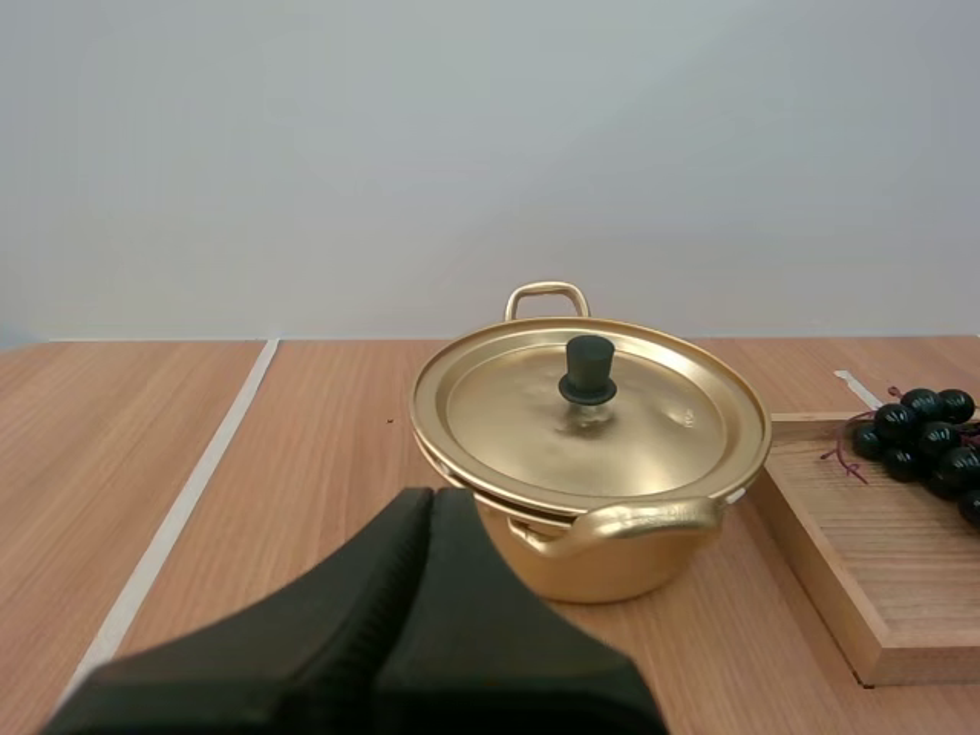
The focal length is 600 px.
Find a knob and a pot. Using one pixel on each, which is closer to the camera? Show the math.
Knob: at (587, 371), depth ≈ 27.1 cm
Pot: at (613, 570), depth ≈ 24.5 cm
Depths: 24.5 < 27.1
Answer: pot
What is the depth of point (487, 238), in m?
0.454
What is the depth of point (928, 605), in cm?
26.3
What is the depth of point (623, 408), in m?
0.277
